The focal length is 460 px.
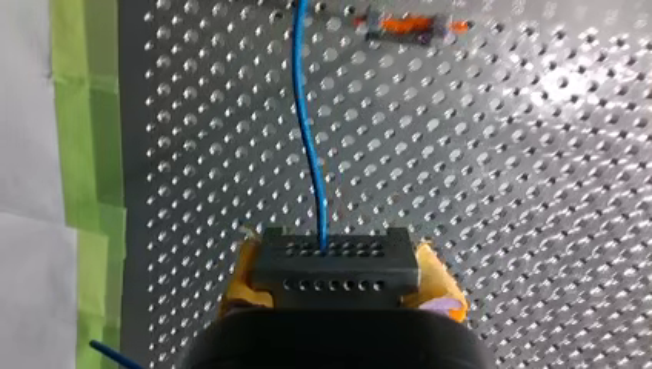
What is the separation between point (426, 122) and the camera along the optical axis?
0.334 meters

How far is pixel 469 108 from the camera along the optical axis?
0.329 meters

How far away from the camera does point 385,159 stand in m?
0.350

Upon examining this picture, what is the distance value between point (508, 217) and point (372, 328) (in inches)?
11.78

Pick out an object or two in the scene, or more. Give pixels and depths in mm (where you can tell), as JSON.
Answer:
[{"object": "connector", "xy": [334, 269], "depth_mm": 115}, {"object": "tape", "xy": [85, 139], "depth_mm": 359}, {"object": "desk", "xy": [498, 200], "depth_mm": 348}, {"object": "cable", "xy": [309, 154]}]

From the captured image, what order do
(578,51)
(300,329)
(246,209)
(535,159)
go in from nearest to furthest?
1. (300,329)
2. (578,51)
3. (535,159)
4. (246,209)

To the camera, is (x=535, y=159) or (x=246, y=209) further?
(x=246, y=209)

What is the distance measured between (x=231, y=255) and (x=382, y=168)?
0.143m

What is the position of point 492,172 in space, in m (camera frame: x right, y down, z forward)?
(0.122, -0.018, 0.343)

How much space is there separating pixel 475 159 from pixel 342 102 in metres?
0.106

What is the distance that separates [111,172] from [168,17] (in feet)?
0.421

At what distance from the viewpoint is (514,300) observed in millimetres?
375

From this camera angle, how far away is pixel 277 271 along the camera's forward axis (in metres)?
0.116

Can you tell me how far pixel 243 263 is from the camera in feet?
0.411

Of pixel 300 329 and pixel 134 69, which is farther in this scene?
pixel 134 69

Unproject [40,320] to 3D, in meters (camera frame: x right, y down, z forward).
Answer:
(-0.261, 0.112, 0.423)

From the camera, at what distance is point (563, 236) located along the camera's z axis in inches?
13.95

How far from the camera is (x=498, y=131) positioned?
1.092ft
